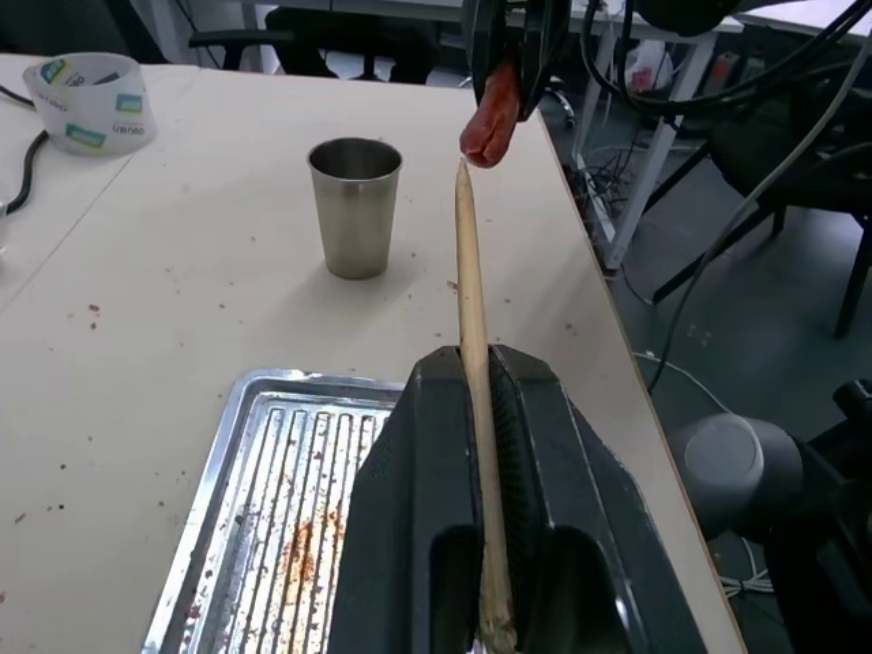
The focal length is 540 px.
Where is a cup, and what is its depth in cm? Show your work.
Position in the image: (354, 205)
Opposite edges: (355, 138), (355, 278)
Size in the image = 278 - 138 = 140 px
Real size ≈ 9.7 cm
Depth = focal length · real size / size in the image = 540 · 9.7 / 140 = 37.4 cm
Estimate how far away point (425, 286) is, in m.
0.385
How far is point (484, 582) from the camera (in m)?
0.067
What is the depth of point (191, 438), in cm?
27.5
